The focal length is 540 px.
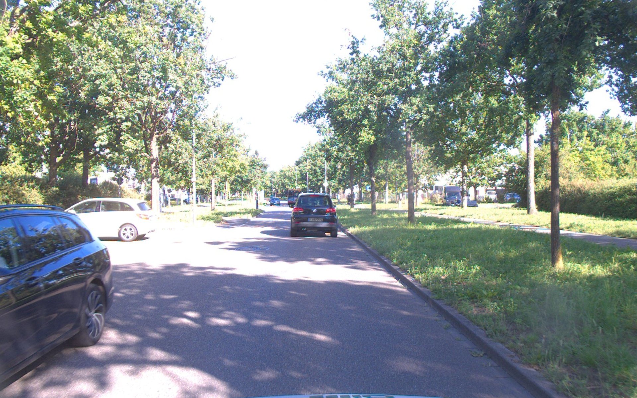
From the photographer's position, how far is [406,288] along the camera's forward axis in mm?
9288

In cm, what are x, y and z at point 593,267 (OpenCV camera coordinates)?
(458, 116, 909)

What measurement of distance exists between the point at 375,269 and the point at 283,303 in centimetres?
406

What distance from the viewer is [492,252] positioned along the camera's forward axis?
11640mm

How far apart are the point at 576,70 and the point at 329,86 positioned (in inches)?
890

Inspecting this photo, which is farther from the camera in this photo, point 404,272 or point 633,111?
point 633,111

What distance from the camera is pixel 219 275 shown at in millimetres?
10776

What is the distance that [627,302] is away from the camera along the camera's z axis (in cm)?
645

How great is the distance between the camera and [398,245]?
13794 mm

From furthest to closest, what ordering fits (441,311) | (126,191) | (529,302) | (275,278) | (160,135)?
(126,191) → (160,135) → (275,278) → (441,311) → (529,302)

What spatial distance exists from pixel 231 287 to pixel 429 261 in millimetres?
4222

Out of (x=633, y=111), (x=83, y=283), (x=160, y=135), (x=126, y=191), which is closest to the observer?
(x=83, y=283)

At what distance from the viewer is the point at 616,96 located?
17.8m

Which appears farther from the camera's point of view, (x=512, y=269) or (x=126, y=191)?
(x=126, y=191)

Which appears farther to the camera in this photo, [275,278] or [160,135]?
[160,135]

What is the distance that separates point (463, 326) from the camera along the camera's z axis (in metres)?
6.30

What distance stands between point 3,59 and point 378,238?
435 inches

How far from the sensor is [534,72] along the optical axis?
31.6 feet

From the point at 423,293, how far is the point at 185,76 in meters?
20.4

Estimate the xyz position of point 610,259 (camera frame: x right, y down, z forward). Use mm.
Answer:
(5175, 1097, 9647)

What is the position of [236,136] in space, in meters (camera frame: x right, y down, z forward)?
(-7.49, -4.79, 45.76)

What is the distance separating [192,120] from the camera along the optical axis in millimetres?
26918

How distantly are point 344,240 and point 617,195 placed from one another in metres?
18.2
